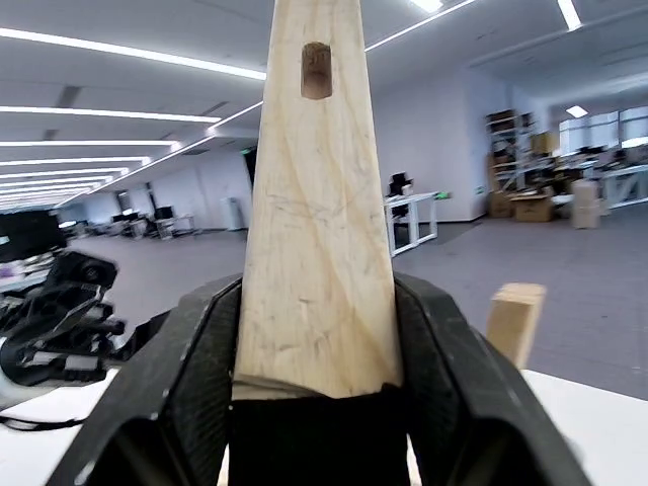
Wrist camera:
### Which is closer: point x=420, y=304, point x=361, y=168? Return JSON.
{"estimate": "point x=420, y=304"}

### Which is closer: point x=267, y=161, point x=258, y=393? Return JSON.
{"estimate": "point x=258, y=393"}

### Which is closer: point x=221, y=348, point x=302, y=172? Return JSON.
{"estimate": "point x=221, y=348"}

